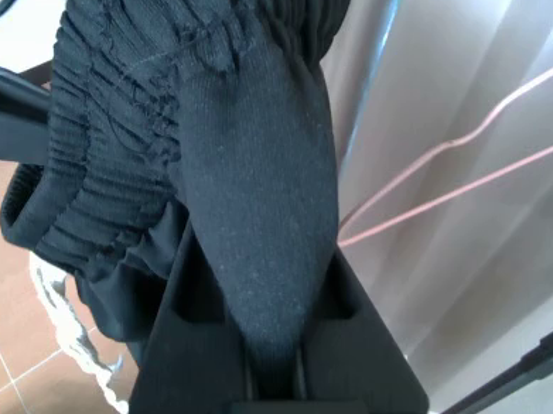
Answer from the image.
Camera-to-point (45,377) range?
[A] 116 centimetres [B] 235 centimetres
[A] 116 centimetres
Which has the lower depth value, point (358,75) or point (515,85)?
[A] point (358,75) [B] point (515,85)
[B] point (515,85)
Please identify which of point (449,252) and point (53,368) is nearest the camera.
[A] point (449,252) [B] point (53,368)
[A] point (449,252)
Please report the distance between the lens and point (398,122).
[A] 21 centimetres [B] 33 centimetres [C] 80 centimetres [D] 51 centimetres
[C] 80 centimetres
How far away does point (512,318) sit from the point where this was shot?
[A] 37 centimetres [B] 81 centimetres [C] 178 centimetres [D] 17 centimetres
[B] 81 centimetres
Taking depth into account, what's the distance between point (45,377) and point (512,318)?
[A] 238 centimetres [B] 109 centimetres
[B] 109 centimetres
